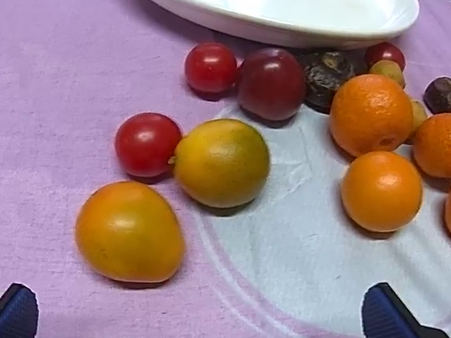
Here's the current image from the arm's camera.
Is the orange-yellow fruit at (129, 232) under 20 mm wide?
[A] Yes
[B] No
B
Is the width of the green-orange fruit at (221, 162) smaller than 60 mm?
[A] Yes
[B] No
A
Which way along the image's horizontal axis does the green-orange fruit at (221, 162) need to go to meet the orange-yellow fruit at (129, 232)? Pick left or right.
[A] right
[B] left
B
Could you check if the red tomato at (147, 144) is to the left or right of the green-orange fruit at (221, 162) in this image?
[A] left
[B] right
A
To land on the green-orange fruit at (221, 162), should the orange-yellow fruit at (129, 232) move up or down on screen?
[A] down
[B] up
B
